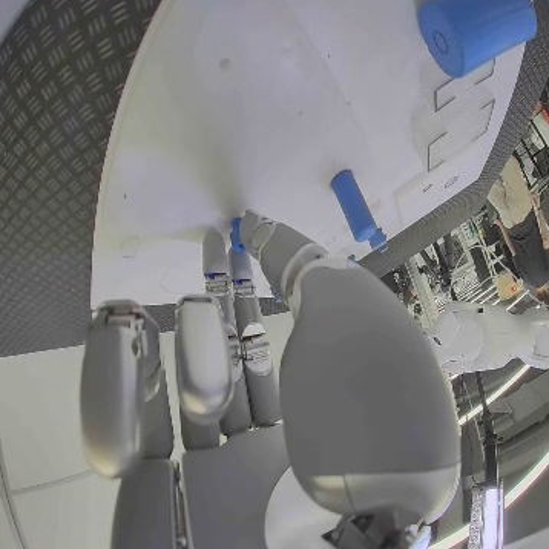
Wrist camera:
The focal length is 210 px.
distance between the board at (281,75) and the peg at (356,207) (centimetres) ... 8
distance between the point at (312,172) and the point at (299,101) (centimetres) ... 5
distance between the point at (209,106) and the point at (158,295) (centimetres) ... 16
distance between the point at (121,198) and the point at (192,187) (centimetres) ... 4
